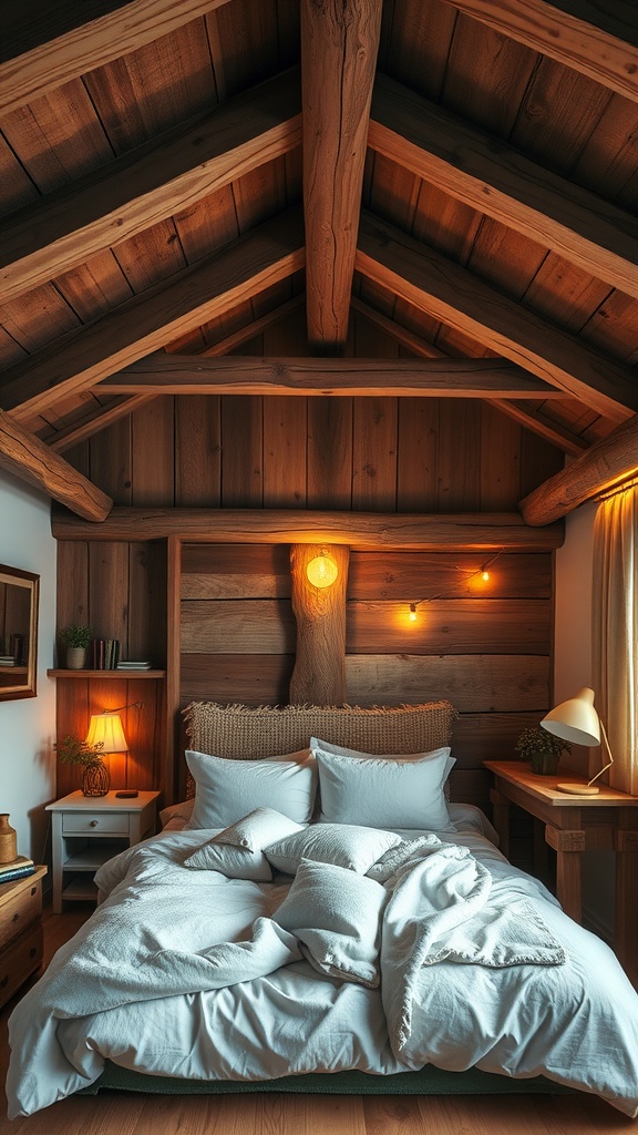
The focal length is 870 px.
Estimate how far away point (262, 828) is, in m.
3.61
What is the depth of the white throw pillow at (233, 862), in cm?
350.8
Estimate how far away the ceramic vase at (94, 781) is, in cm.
466.4
